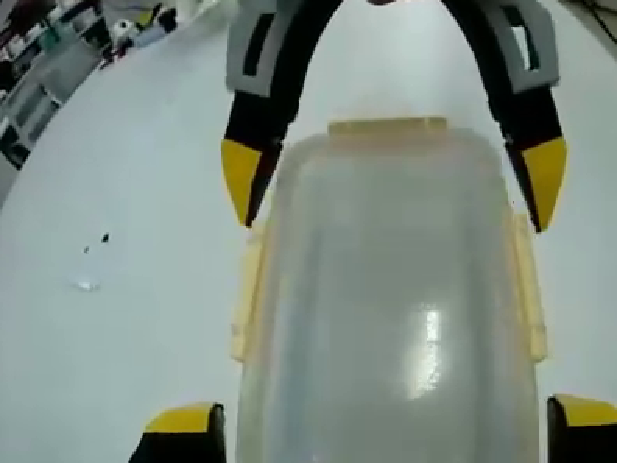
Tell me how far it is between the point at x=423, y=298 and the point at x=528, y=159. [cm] 9.2 cm.
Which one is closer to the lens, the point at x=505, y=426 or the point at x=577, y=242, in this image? The point at x=505, y=426.
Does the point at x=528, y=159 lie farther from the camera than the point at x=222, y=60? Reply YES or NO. NO.
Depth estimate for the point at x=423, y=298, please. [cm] 16.6 cm.
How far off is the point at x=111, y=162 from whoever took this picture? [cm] 37.5 cm.
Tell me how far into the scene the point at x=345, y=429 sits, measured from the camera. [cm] 14.9 cm.
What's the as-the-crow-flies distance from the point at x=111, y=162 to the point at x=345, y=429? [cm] 40.9 cm.
